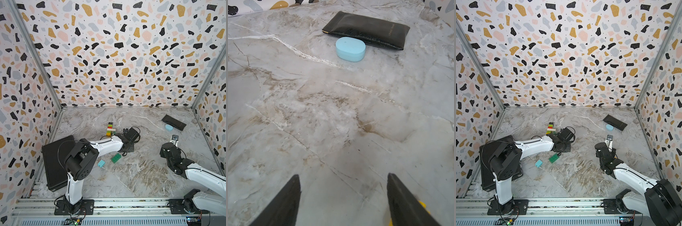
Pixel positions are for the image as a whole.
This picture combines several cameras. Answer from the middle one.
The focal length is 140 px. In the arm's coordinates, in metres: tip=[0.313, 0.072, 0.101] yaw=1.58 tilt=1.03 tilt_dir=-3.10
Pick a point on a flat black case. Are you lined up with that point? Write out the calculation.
Flat black case: at (367, 31)
Where the gripper would land if lowered vertically: (348, 187)
Error right in the picture ≈ 0.042 m
Error up in the picture ≈ 0.260 m
Picture right, in the arm's axes = (cos(yaw), sin(yaw)) = (cos(1.58), sin(1.58)) = (-0.009, 1.000)
Picture up, in the arm's axes = (-sin(yaw), cos(yaw)) = (-1.000, -0.009)
Move = error right * picture right + error up * picture up = 0.042 * (-0.009, 1.000) + 0.260 * (-1.000, -0.009) = (-0.260, 0.040) m
New position = tip + move = (0.313, 0.072) + (-0.260, 0.040) = (0.053, 0.112) m
Length of the move = sqrt((-0.260)^2 + 0.040^2) = 0.263 m
Lined up (within 0.02 m)? 0.263 >= 0.02, so no
